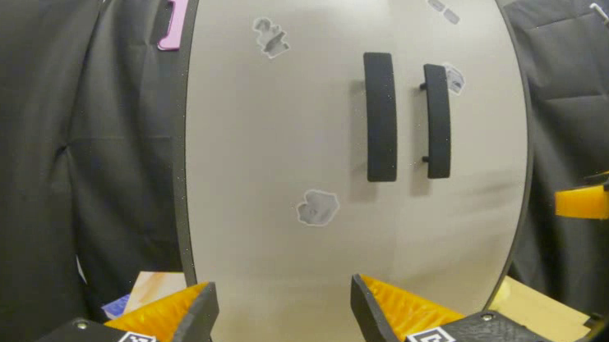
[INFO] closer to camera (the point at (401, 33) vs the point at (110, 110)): point at (401, 33)
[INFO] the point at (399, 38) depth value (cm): 27.1
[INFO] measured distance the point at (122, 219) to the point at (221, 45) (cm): 81.6
